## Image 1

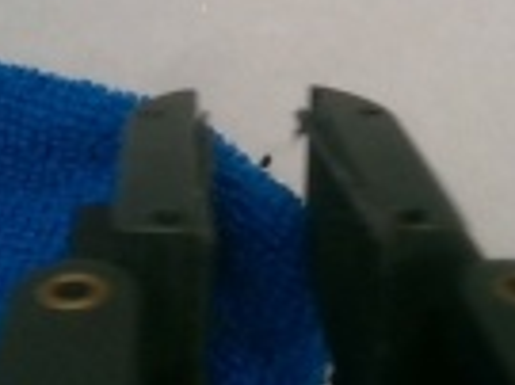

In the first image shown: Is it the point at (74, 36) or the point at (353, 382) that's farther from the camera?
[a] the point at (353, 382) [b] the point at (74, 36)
b
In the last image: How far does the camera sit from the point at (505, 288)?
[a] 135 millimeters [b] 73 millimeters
b
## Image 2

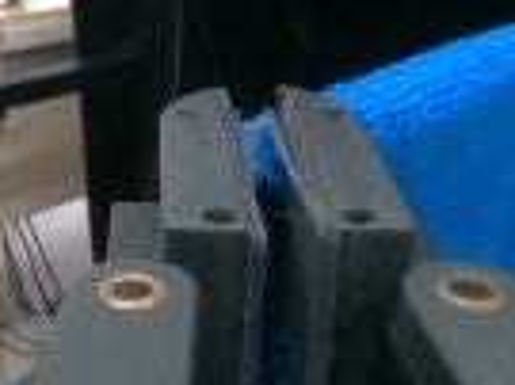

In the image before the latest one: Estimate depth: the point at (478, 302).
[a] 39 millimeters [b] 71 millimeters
b
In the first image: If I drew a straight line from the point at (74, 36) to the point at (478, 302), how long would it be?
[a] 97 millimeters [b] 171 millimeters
a
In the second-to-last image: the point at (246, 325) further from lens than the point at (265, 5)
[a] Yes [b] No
b
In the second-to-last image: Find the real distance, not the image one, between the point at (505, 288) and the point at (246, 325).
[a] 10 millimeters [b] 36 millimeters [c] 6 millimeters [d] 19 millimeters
b
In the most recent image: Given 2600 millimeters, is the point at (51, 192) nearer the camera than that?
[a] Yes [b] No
a
